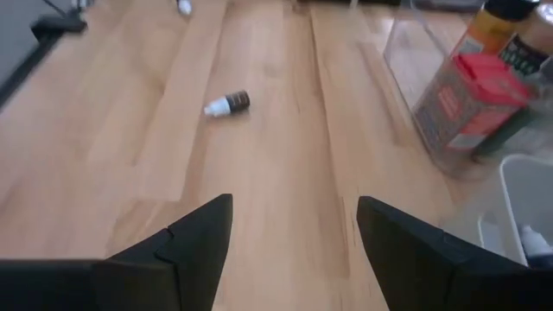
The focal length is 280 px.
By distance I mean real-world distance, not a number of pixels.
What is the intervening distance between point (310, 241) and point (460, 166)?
187 mm

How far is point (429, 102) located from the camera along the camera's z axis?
11.90 inches

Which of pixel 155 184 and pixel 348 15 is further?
pixel 348 15

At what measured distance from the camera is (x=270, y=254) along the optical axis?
219 millimetres

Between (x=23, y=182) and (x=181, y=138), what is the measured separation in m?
0.132

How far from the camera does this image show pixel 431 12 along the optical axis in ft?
1.653

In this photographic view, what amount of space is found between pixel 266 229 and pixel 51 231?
0.541 ft

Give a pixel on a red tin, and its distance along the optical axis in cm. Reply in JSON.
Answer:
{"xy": [471, 95], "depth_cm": 24.2}

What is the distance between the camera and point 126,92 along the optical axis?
310 mm

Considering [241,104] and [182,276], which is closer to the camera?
[182,276]

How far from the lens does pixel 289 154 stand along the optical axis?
0.918 feet

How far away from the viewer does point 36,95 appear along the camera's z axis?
29.3cm

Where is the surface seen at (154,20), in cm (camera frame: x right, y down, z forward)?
(-17.3, -19.8, 40.1)

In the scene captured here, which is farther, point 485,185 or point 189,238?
point 485,185

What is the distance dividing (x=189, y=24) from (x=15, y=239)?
327mm

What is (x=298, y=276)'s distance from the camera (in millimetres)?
211

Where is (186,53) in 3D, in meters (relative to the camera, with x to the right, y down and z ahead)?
(-0.114, -0.135, 0.362)

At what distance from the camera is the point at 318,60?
38.0cm
